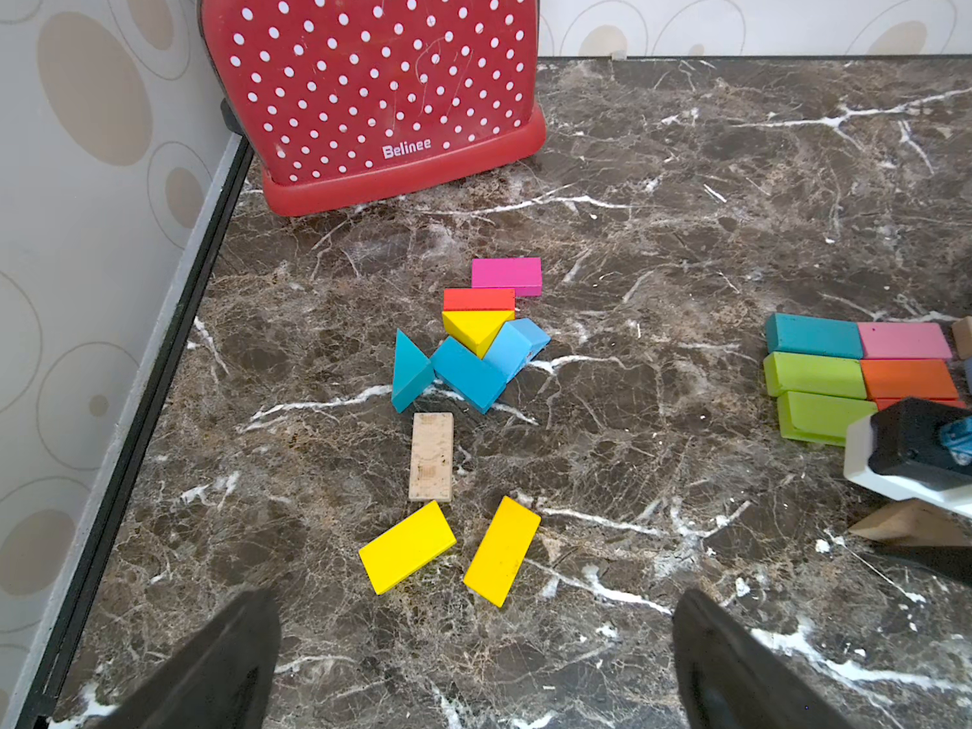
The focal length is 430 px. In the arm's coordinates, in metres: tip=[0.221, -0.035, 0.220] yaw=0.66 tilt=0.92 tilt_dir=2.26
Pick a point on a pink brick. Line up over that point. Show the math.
Pink brick: at (494, 272)
Spot straight below the gripper: (484, 600)
Offset right in the picture ≈ 0.014 m
Offset up in the picture ≈ 0.238 m
Picture right, in the arm's axes = (cos(yaw), sin(yaw)) = (cos(0.66), sin(0.66)) = (0.790, 0.613)
Picture up, in the arm's axes = (-sin(yaw), cos(yaw)) = (-0.613, 0.790)
Move = offset right × picture right + offset up × picture up = 0.014 × (0.790, 0.613) + 0.238 × (-0.613, 0.790) = (-0.135, 0.197) m
Target = tip + move = (0.221, -0.035) + (-0.135, 0.197) = (0.086, 0.162) m
Length of the move = √((-0.135)² + 0.197²) = 0.239 m
Lined up already (within 0.02 m)? 0.239 ≥ 0.02, so no
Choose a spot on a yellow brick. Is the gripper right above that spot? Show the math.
Yellow brick: at (416, 539)
Spot straight below the gripper: (484, 600)
Offset right in the picture ≈ -0.045 m
Offset up in the picture ≈ 0.035 m
Picture right, in the arm's axes = (cos(yaw), sin(yaw)) = (cos(0.66), sin(0.66)) = (0.790, 0.613)
Picture up, in the arm's axes = (-sin(yaw), cos(yaw)) = (-0.613, 0.790)
Move = offset right × picture right + offset up × picture up = -0.045 × (0.790, 0.613) + 0.035 × (-0.613, 0.790) = (-0.057, 0.000) m
Target = tip + move = (0.221, -0.035) + (-0.057, 0.000) = (0.164, -0.035) m
Length of the move = √((-0.057)² + 0.000²) = 0.057 m
Lined up (within 0.02 m)? 0.057 ≥ 0.02, so no
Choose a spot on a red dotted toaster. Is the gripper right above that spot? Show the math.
Red dotted toaster: at (378, 78)
Spot straight below the gripper: (484, 600)
Offset right in the picture ≈ -0.073 m
Offset up in the picture ≈ 0.336 m
Picture right, in the arm's axes = (cos(yaw), sin(yaw)) = (cos(0.66), sin(0.66)) = (0.790, 0.613)
Picture up, in the arm's axes = (-sin(yaw), cos(yaw)) = (-0.613, 0.790)
Move = offset right × picture right + offset up × picture up = -0.073 × (0.790, 0.613) + 0.336 × (-0.613, 0.790) = (-0.264, 0.221) m
Target = tip + move = (0.221, -0.035) + (-0.264, 0.221) = (-0.043, 0.186) m
Length of the move = √((-0.264)² + 0.221²) = 0.344 m
Lined up (within 0.02 m)? 0.344 ≥ 0.02, so no
